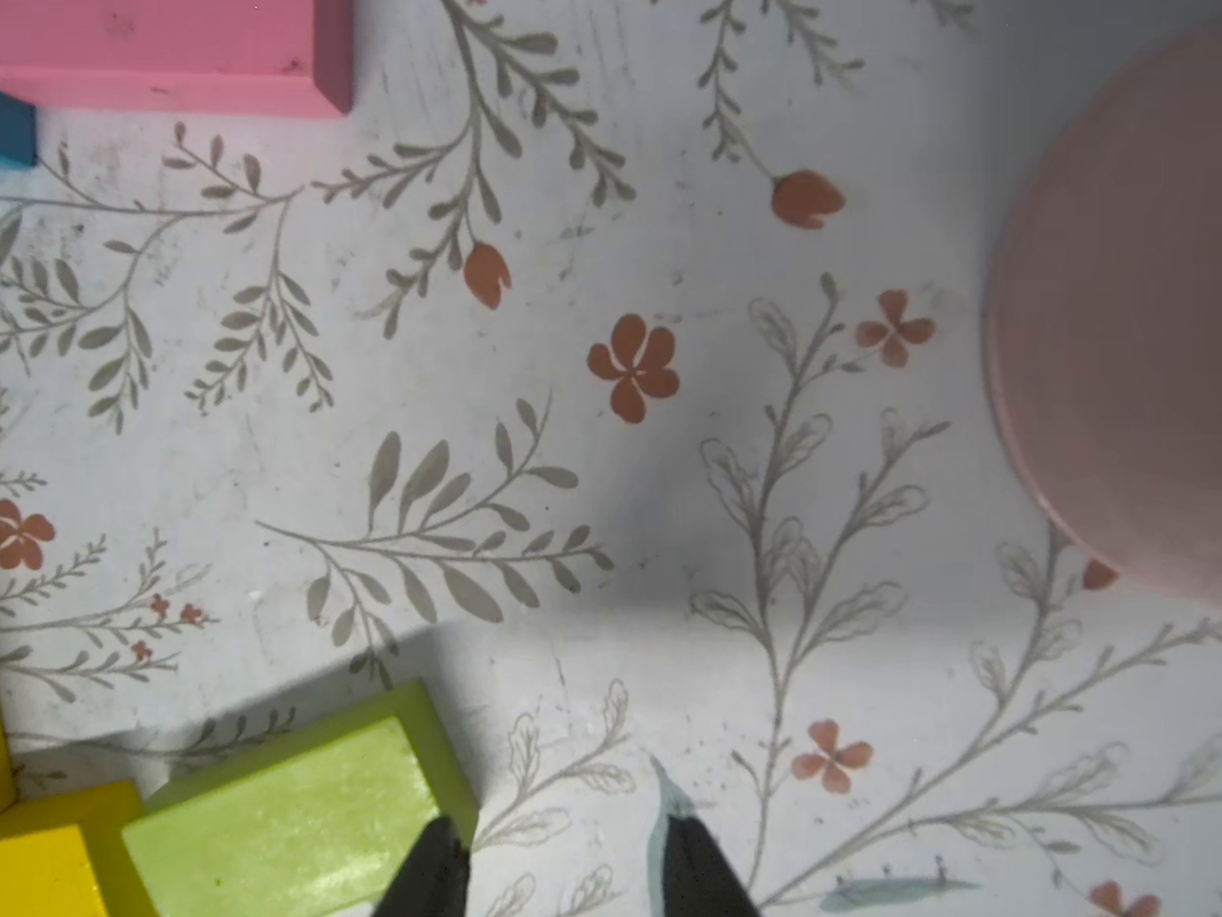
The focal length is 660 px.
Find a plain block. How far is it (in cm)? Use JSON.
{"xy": [123, 7], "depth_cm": 10.6}
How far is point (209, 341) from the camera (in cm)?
12.7
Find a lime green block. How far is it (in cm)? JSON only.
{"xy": [280, 837], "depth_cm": 12.3}
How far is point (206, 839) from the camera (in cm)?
12.4
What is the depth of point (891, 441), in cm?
12.3
